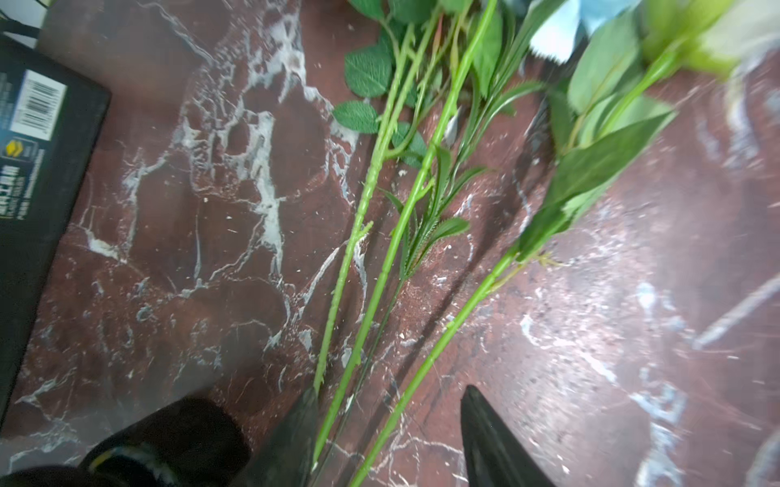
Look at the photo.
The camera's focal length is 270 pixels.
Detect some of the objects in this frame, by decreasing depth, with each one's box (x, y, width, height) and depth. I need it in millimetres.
1. black cylindrical object: [0, 397, 251, 90], 174 mm
2. light blue artificial flower: [505, 0, 136, 63], 142 mm
3. green artificial flower stem: [599, 44, 82, 94], 131 mm

